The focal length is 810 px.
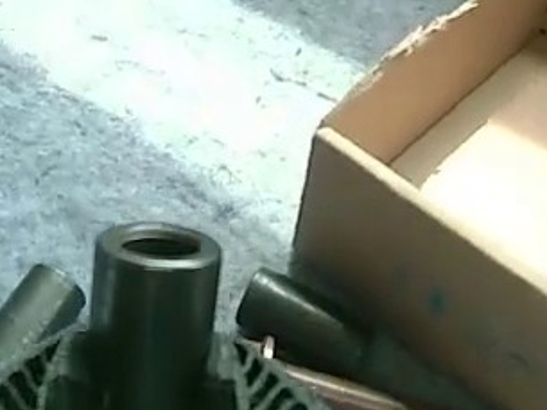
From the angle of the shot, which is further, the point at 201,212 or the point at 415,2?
the point at 415,2

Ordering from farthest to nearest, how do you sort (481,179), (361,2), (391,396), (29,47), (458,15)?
(361,2) → (29,47) → (481,179) → (458,15) → (391,396)

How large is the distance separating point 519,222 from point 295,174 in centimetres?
7.0

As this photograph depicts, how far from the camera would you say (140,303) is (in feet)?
0.362

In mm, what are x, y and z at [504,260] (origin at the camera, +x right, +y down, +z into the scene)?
(51, 12, 185)

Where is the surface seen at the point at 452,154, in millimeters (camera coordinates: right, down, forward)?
(59, -17, 274)

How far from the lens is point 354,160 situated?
200 mm

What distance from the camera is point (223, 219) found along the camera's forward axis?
250 mm

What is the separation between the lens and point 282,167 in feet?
0.873

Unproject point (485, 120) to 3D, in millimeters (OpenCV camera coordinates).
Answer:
(72, -29, 285)

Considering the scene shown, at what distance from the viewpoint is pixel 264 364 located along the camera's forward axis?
0.383 ft

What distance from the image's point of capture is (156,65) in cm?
29.1

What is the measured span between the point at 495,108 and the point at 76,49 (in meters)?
0.151

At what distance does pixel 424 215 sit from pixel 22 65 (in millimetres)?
163

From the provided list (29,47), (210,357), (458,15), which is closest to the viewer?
(210,357)

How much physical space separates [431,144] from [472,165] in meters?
0.015

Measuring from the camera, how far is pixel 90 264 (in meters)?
0.234

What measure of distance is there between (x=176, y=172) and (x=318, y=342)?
7.9 cm

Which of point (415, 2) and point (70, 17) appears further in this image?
point (415, 2)

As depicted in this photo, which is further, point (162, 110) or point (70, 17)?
point (70, 17)

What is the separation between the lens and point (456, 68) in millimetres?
268

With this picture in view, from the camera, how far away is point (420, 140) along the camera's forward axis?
0.906ft

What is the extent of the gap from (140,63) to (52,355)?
190mm
